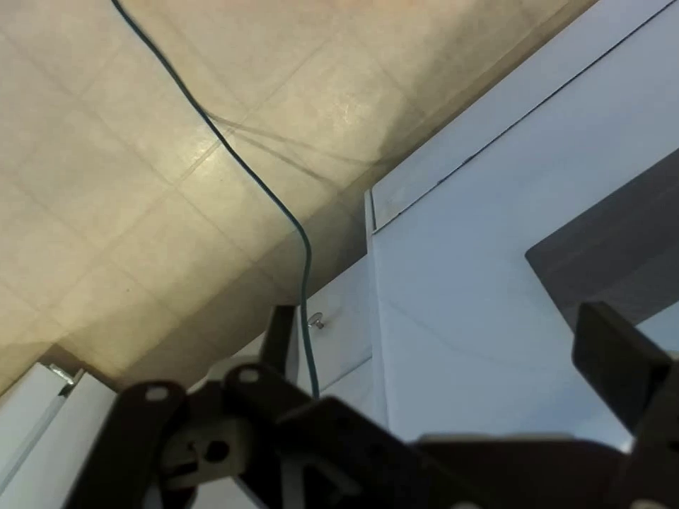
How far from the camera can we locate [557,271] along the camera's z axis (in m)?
0.43

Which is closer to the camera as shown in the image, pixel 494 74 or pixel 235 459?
pixel 235 459

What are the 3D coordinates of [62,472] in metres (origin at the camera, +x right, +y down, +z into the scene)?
(-0.569, 0.449, 1.065)

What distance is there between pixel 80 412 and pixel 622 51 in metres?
1.25

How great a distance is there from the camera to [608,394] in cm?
14.0

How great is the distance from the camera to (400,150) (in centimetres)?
100.8

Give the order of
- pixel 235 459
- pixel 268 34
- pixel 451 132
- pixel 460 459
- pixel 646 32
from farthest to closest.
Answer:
pixel 268 34, pixel 451 132, pixel 646 32, pixel 235 459, pixel 460 459

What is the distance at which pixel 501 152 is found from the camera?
0.67 m

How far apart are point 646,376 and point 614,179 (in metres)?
0.40

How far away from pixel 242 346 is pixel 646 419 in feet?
3.95

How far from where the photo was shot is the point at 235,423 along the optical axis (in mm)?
112

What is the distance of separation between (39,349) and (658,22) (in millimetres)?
1392

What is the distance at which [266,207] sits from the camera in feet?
3.52

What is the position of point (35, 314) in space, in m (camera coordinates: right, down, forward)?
(-0.718, 0.141, 1.227)

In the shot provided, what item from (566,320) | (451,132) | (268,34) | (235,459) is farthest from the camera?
(268,34)

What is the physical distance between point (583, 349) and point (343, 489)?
0.338 feet

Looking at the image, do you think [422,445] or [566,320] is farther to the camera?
[566,320]

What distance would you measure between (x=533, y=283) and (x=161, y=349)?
103.2cm

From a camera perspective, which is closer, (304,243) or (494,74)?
(494,74)

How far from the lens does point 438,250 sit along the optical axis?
23.69 inches

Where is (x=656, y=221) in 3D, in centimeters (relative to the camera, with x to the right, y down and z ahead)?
(24.1, -2.5, 39.5)

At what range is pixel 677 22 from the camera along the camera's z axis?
585mm

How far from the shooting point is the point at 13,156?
1048 millimetres
